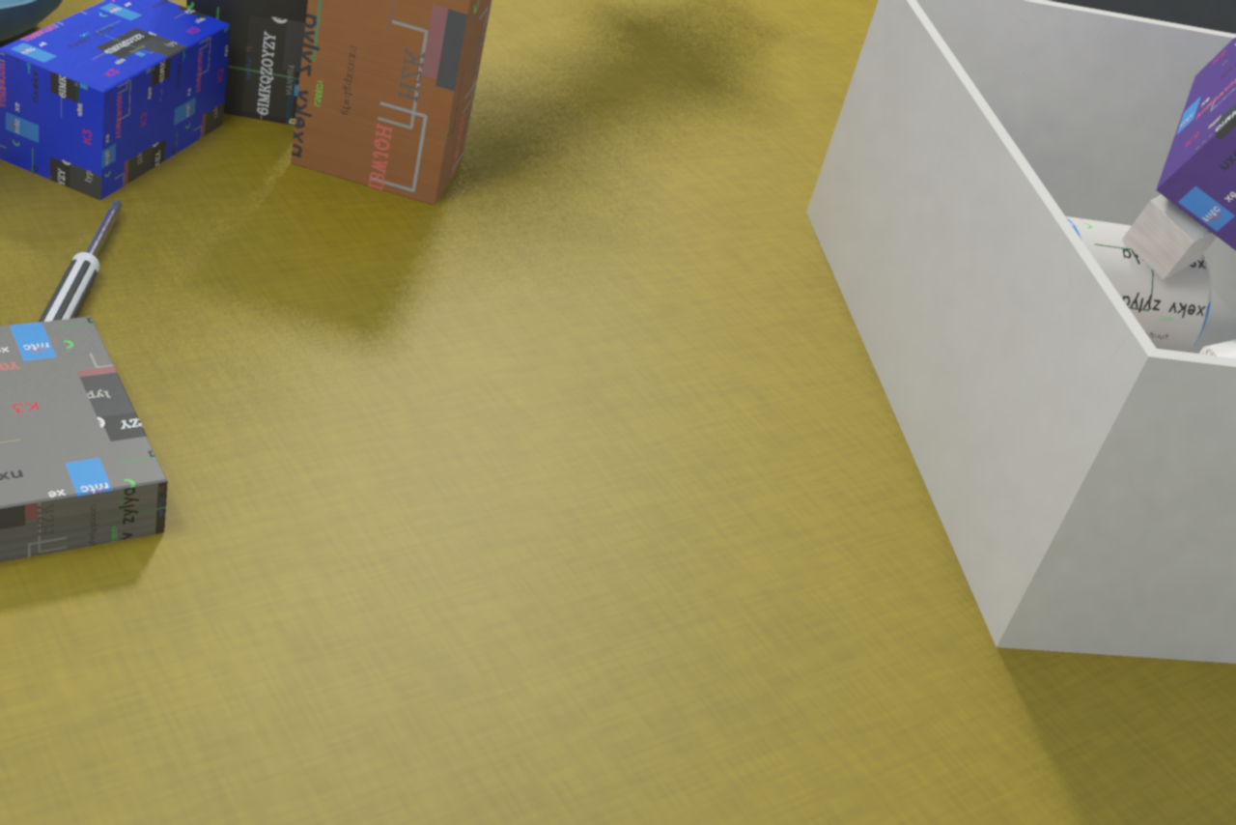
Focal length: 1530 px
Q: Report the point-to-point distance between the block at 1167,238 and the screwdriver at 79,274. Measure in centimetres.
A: 59.6 cm
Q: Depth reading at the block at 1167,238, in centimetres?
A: 87.6 cm
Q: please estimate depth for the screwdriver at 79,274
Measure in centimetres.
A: 76.7 cm
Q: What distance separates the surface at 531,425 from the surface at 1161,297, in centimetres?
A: 38.9 cm
